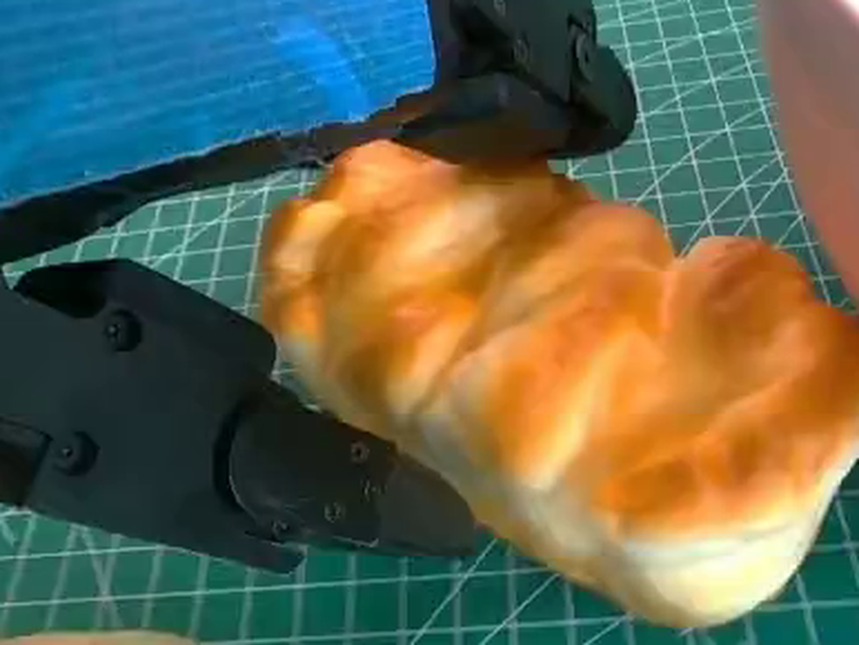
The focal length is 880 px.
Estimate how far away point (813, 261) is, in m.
0.18
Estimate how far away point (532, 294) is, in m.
0.14
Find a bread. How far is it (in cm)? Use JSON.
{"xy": [648, 414], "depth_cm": 12.9}
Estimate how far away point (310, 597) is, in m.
0.16
